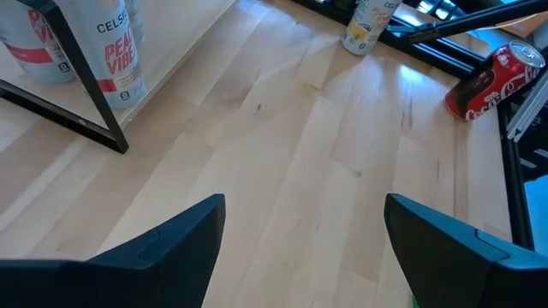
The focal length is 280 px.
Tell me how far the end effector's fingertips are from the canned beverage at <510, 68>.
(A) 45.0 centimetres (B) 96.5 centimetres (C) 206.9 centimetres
A
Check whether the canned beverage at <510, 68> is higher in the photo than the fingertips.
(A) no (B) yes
B
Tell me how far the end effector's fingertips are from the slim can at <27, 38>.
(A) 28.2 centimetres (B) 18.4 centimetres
A
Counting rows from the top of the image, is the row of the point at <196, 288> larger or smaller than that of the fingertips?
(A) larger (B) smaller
A
